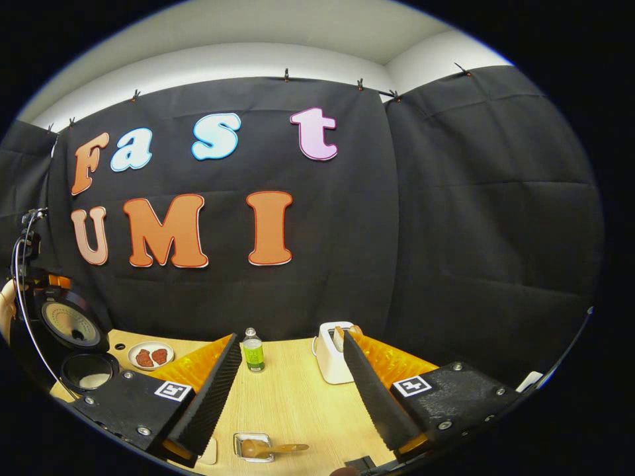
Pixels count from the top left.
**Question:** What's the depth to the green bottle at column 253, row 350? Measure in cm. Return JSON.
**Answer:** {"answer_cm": 54}

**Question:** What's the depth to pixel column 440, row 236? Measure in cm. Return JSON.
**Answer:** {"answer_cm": 70}

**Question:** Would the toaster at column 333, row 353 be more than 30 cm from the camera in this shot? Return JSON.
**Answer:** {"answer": true}

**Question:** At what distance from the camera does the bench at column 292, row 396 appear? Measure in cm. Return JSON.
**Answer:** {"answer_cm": 45}

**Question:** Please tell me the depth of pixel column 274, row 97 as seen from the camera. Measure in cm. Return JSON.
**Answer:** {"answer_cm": 69}

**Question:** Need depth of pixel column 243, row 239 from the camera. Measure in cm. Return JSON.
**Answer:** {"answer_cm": 73}

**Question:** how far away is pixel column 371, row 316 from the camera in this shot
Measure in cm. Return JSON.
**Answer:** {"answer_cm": 92}

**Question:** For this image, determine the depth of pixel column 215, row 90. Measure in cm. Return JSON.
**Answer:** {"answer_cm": 61}

